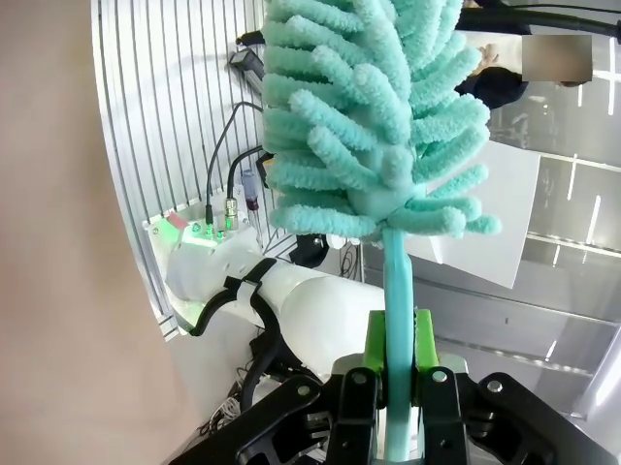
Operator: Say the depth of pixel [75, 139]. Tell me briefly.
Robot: Pixel [75, 139] appears at a camera distance of 300 millimetres.
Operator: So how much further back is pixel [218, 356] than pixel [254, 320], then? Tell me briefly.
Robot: Pixel [218, 356] is more remote from the camera than pixel [254, 320] by 1453 millimetres.
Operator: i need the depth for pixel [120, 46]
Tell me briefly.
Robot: Along the camera's viewing axis, pixel [120, 46] is 430 millimetres out.
